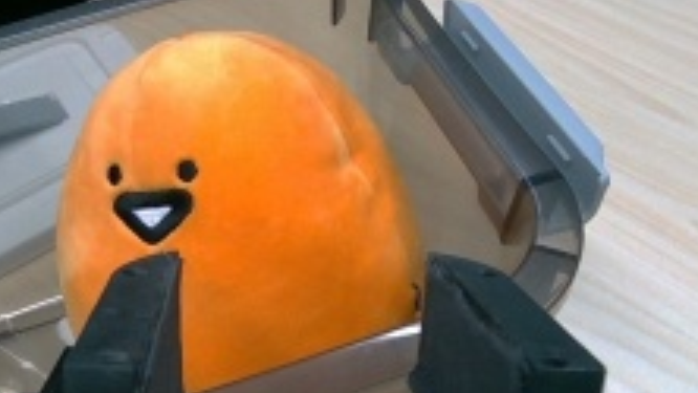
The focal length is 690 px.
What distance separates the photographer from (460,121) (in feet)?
0.638

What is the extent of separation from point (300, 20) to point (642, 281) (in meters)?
0.180

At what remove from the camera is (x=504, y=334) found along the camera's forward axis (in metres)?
0.081

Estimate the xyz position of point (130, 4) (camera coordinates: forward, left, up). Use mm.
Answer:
(235, 76, 67)

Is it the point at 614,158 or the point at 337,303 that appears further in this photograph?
the point at 614,158

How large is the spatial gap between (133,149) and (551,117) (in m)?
0.115

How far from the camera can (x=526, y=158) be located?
17.6 centimetres

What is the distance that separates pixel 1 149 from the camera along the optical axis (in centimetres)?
25.9

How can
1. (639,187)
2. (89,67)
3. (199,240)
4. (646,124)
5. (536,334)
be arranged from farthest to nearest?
(646,124)
(639,187)
(89,67)
(199,240)
(536,334)

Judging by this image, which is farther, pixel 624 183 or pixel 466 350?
pixel 624 183

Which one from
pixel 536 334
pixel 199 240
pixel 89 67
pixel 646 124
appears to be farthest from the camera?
pixel 646 124

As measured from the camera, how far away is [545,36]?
1.371 ft

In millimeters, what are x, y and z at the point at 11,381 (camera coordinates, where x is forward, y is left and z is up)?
(274, 147, -80)

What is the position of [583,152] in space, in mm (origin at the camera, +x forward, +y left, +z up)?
(191, -60, 11)

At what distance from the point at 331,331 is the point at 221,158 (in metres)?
0.056

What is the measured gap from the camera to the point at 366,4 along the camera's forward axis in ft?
0.783

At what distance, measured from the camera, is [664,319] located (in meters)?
0.294

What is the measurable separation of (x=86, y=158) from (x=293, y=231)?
69 millimetres

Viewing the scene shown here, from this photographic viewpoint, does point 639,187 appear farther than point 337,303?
Yes

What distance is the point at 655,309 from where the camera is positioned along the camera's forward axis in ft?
0.975

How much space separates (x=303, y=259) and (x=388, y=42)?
0.283 ft

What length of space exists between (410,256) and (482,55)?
0.068 meters

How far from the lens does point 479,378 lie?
8.4 cm
